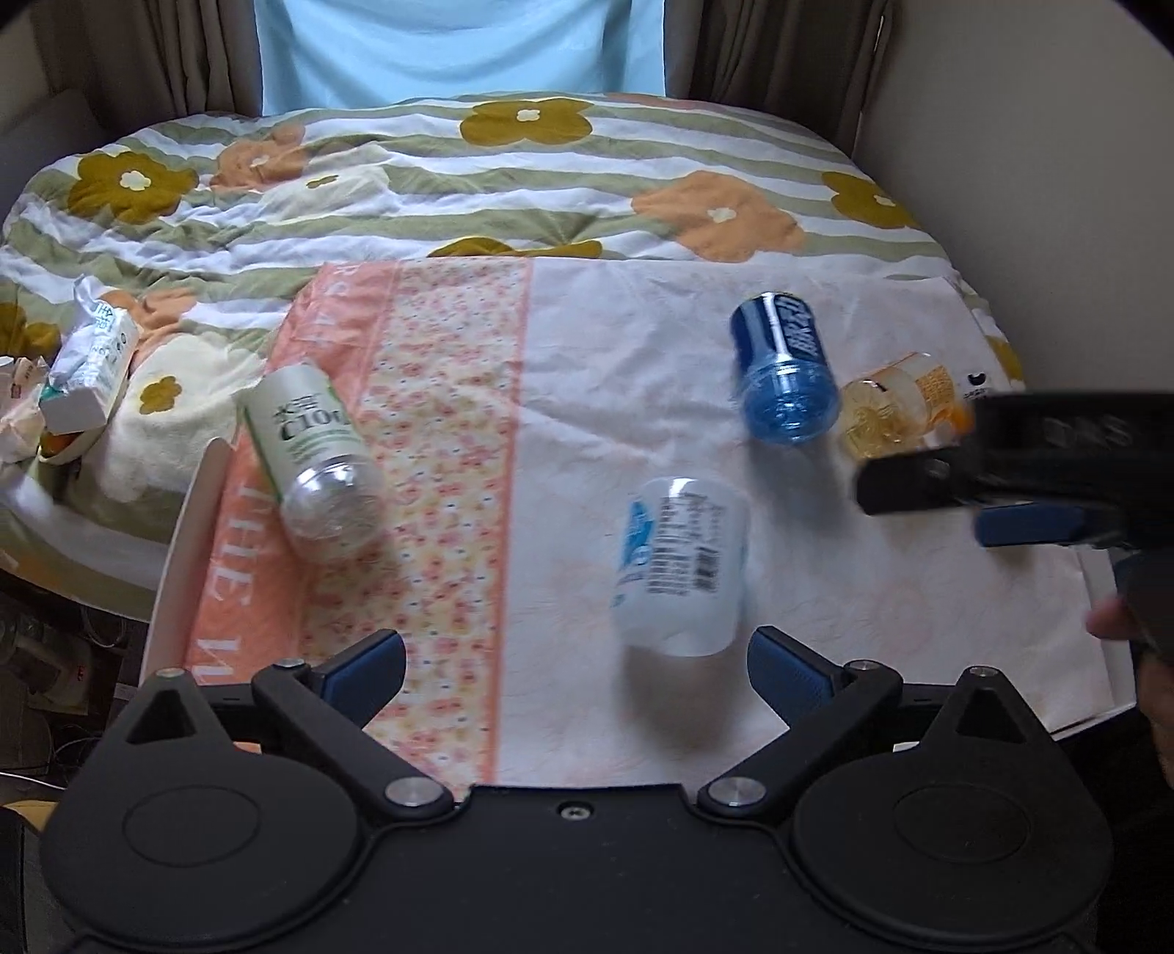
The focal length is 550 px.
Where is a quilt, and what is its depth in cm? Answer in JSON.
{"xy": [456, 175], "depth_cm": 79.3}
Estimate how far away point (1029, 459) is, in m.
0.10
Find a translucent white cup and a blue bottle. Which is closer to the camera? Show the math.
Translucent white cup: pixel (682, 565), depth ~ 23.6 cm
Blue bottle: pixel (785, 366), depth ~ 29.7 cm
Comparison: 23.6 < 29.7
Answer: translucent white cup
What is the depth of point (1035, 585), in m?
0.30
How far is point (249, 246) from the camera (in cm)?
72.3
